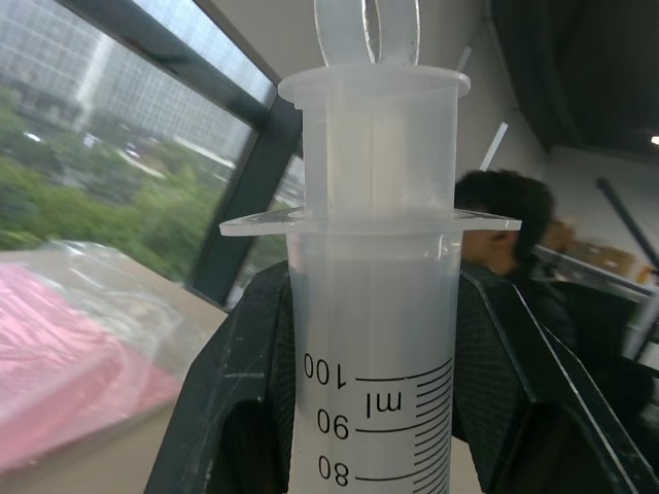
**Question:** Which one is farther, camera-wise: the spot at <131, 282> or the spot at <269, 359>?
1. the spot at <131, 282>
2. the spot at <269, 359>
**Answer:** 1. the spot at <131, 282>

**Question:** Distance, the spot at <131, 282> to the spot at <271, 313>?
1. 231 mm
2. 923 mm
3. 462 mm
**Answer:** 3. 462 mm

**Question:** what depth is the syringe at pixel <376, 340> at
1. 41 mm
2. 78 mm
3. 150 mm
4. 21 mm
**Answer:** 2. 78 mm

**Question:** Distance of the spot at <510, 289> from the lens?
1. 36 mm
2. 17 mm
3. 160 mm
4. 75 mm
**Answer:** 4. 75 mm

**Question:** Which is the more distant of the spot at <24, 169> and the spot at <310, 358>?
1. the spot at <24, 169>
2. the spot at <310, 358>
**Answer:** 1. the spot at <24, 169>

